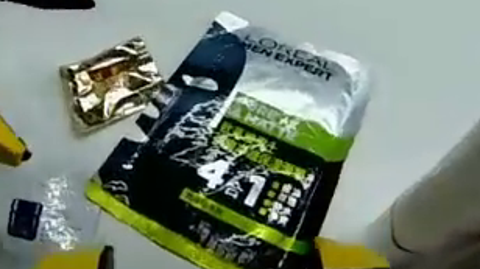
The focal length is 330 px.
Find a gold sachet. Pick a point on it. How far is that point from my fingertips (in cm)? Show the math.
Where the fingertips would meet: pixel (238, 231), depth ≈ 12.8 cm
Gold sachet: pixel (109, 80), depth ≈ 20.8 cm
Ahead = object depth - fingertip depth = 20.8 - 12.8 = 8.0 cm
Right of the fingertips ≈ -7.8 cm
Down from the fingertips ≈ -6.7 cm
Distance = sqrt(ahead^2 + right^2 + down^2) = sqrt(8.0^2 + (-7.8)^2 + (-6.7)^2) = 13.0 cm
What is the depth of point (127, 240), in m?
0.14
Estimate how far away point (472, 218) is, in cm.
6.9
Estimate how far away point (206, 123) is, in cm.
18.2
